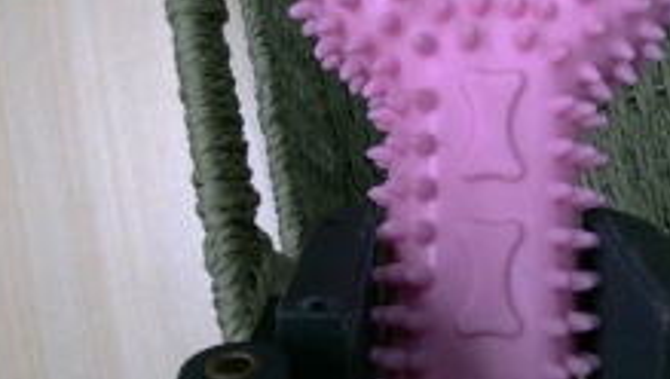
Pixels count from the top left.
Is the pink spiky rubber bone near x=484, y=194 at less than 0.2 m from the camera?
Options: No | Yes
Yes
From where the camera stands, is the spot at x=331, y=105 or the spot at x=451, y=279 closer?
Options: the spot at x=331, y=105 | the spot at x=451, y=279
the spot at x=451, y=279
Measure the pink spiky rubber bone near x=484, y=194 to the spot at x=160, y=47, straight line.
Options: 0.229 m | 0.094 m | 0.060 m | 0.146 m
0.229 m
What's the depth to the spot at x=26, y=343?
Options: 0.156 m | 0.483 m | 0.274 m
0.274 m
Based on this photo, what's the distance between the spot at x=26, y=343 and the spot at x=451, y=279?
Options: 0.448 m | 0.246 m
0.246 m
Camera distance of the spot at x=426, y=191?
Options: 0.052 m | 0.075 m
0.075 m
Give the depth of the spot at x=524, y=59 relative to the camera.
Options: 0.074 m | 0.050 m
0.074 m
